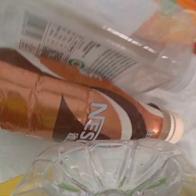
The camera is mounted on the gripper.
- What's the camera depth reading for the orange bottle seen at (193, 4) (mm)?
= 188
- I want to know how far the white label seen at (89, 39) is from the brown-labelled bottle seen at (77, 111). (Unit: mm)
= 46
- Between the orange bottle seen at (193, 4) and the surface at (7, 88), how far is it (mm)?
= 162
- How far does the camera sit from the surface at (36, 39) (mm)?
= 160
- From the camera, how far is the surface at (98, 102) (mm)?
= 154
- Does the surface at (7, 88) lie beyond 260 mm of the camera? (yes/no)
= no
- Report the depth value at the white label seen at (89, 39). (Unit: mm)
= 144
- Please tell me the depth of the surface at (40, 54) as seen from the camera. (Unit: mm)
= 177
